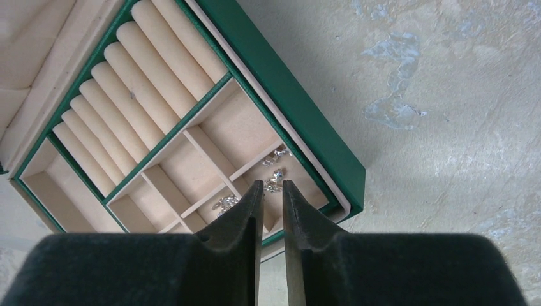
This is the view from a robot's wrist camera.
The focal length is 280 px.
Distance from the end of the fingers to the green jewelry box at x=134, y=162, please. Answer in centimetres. About 10.0cm straight-line.
